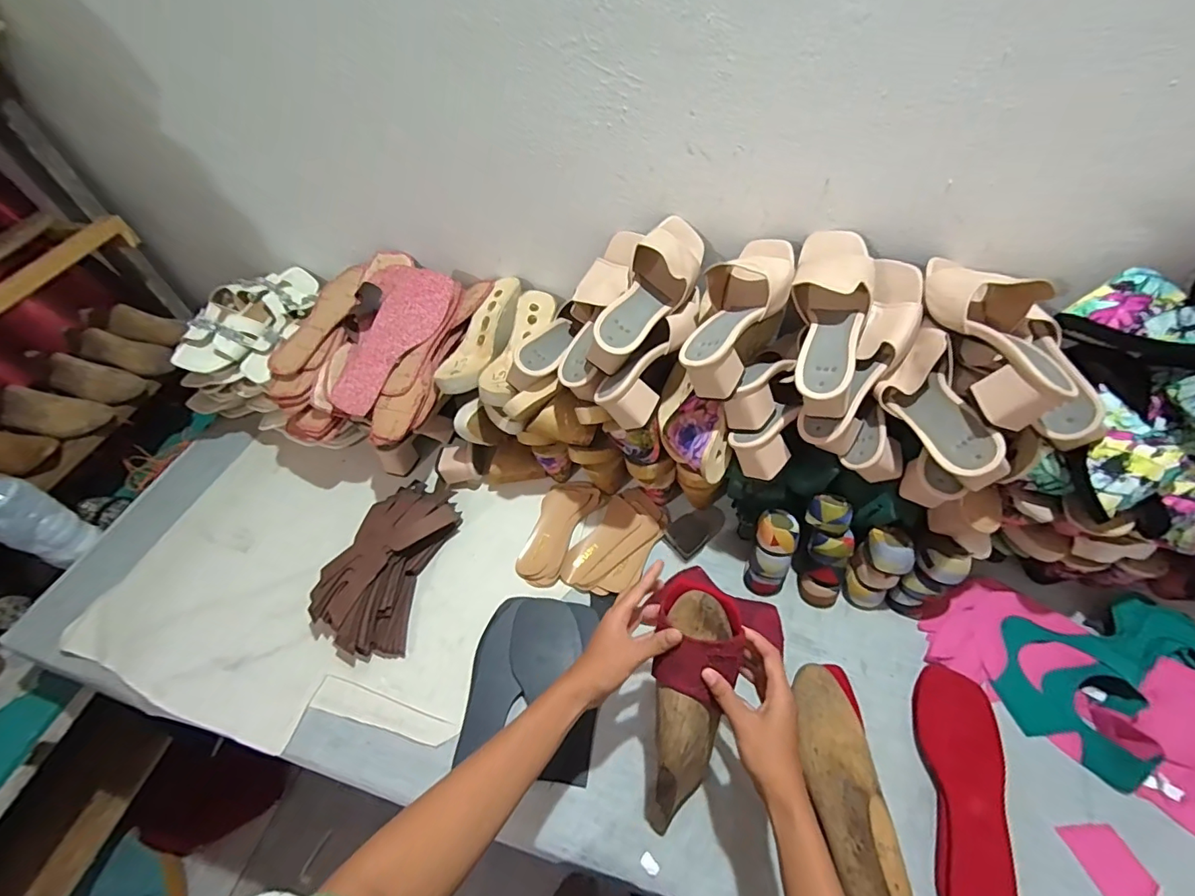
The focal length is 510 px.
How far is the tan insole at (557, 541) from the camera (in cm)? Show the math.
Endpoints: (585, 482), (529, 584)
Physical size: about 17.9 cm
Size in pixels = sqrt((585 - 529)^2 + (584 - 482)^2) = 116 px
Depth = focal length * physical size / size in pixels = 510 * 17.9 / 116 = 78.7 cm
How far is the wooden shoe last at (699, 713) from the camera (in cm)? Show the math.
Endpoints: (774, 607), (646, 817)
Physical size: about 24.8 cm
Size in pixels = sqrt((774 - 646)^2 + (817 - 607)^2) = 246 px
Depth = focal length * physical size / size in pixels = 510 * 24.8 / 246 = 51.4 cm
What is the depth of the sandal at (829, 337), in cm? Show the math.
Endpoints: (841, 231), (812, 417)
Physical size: about 22.1 cm
Size in pixels = sqrt((841 - 812)^2 + (417 - 231)^2) = 188 px
Depth = focal length * physical size / size in pixels = 510 * 22.1 / 188 = 60.0 cm
